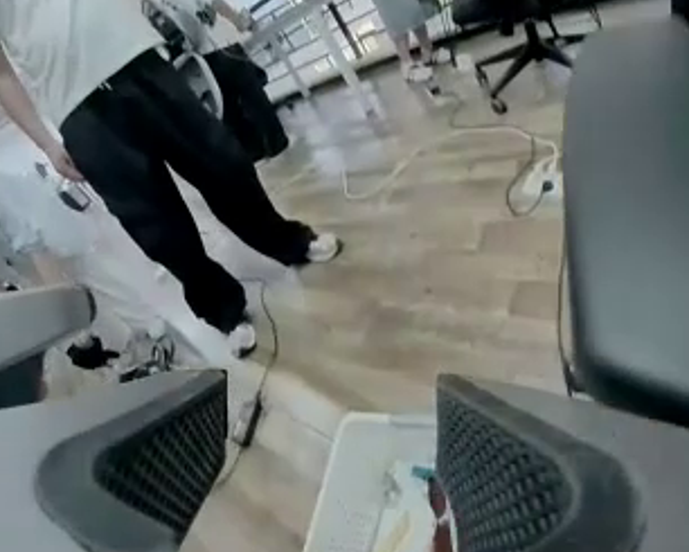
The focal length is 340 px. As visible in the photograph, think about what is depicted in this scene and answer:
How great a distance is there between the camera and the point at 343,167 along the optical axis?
162.9 centimetres

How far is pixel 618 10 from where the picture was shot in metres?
1.248

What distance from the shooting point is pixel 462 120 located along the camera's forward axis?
1.357 meters

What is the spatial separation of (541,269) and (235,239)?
1.408 metres

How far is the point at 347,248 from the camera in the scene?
120.9cm

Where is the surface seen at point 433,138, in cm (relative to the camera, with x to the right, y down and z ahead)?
(39.4, -58.7, 138.3)

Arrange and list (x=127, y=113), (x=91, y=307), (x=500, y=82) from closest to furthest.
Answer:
(x=91, y=307) → (x=127, y=113) → (x=500, y=82)

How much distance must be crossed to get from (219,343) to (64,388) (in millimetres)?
1304

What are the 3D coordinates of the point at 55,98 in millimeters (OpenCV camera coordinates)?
(-709, -404, 599)

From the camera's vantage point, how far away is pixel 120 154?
717 millimetres

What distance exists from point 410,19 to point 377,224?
133.3 cm

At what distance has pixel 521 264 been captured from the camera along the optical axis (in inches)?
32.18

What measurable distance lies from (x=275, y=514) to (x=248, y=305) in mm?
749

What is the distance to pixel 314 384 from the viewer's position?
3.023 ft

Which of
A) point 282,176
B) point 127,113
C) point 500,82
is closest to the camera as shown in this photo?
point 127,113

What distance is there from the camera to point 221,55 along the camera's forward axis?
5.496ft

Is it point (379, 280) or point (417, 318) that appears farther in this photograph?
point (379, 280)

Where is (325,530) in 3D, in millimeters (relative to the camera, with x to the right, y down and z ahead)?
(-26, 397, 488)

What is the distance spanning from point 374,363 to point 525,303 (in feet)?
1.280

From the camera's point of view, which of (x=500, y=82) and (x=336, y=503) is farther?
(x=500, y=82)

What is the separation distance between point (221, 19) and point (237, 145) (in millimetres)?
1404

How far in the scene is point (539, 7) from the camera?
87.9 cm

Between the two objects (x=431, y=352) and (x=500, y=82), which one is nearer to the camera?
(x=431, y=352)
